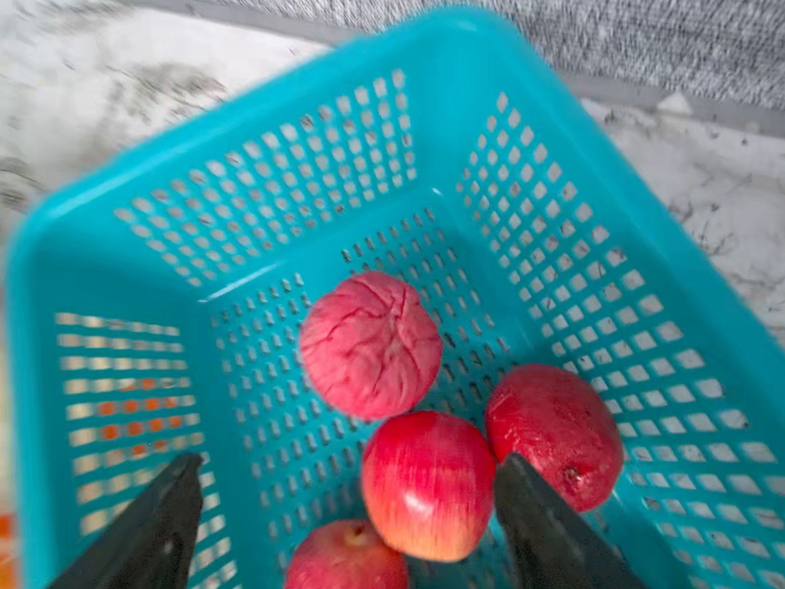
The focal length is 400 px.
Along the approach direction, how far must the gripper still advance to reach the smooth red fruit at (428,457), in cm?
6.1
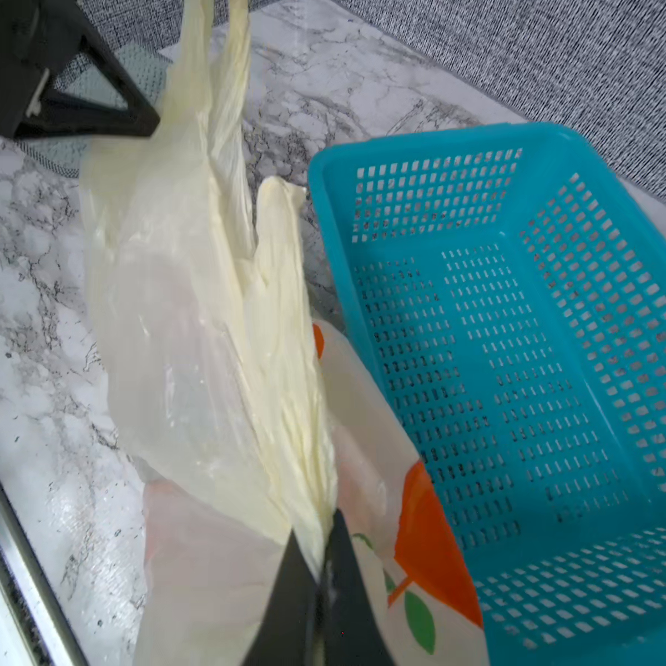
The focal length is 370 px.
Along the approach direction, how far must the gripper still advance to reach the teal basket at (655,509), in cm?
14.9
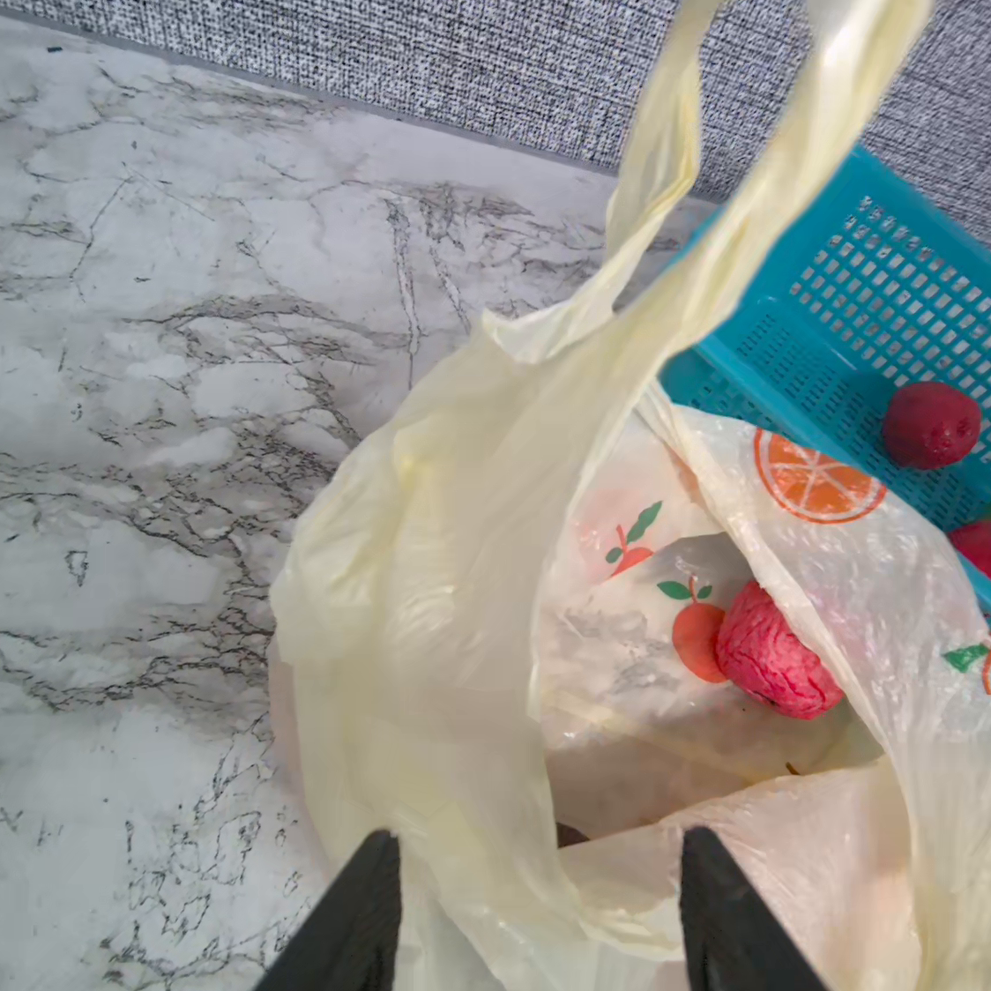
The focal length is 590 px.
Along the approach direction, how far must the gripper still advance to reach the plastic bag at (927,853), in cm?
8.0
